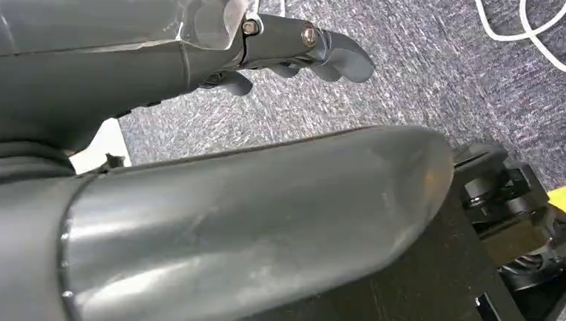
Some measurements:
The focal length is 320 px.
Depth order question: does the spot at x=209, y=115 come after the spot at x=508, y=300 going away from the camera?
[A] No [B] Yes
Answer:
[B] Yes
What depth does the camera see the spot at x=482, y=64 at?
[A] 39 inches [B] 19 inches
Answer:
[B] 19 inches
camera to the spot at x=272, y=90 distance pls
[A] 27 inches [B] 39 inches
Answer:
[A] 27 inches
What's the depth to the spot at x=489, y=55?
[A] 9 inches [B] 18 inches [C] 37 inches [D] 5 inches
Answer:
[B] 18 inches
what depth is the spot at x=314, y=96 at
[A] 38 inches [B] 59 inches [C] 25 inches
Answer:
[C] 25 inches
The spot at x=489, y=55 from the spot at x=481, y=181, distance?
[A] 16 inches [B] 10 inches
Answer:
[A] 16 inches
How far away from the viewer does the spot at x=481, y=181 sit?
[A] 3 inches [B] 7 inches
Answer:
[B] 7 inches
